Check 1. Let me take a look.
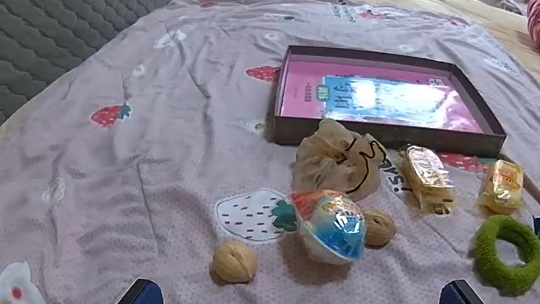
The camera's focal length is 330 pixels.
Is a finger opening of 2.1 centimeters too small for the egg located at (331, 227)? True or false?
True
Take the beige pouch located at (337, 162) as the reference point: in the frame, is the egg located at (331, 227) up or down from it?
Down
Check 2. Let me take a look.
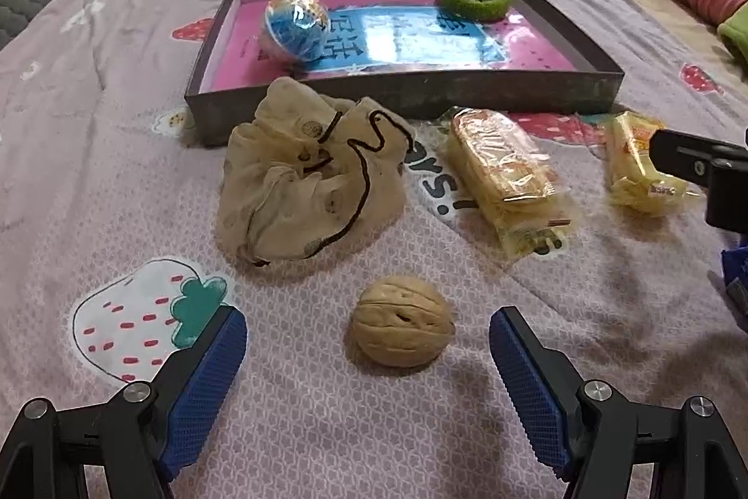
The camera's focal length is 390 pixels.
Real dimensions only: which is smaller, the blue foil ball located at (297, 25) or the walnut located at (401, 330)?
The walnut
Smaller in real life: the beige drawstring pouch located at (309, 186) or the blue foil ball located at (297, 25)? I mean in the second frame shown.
The blue foil ball
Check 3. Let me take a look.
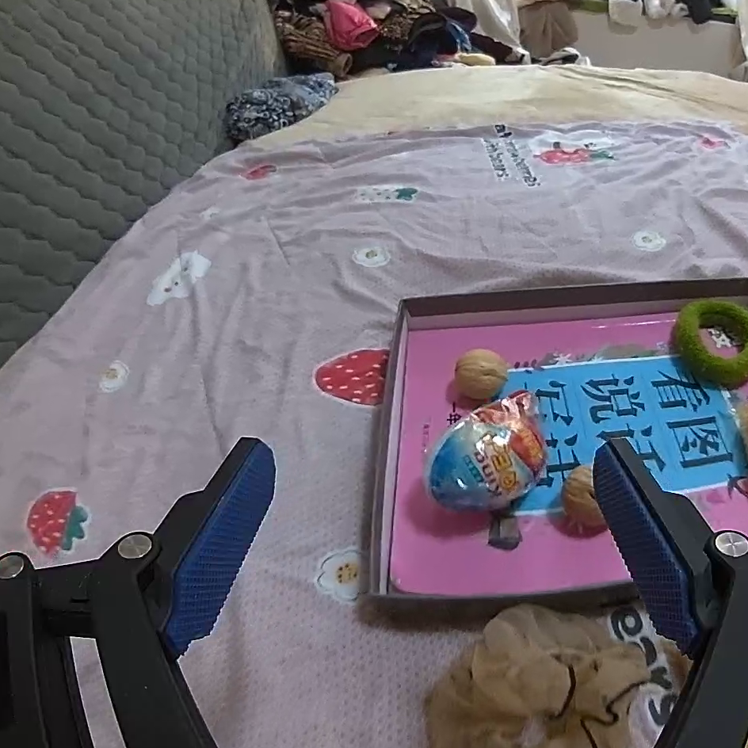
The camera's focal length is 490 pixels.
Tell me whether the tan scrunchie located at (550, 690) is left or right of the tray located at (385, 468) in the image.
Right
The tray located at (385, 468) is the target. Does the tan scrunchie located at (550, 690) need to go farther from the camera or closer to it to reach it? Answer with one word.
Farther
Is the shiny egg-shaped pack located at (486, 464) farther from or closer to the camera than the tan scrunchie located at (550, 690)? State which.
Farther
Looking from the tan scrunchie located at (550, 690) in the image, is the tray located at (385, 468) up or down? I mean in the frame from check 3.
Up
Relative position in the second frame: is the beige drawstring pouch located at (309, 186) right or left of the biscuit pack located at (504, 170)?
Left
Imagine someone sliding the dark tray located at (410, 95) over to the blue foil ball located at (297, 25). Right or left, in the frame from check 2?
Left
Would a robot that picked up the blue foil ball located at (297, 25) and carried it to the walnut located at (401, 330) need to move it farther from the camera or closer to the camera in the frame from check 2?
Closer
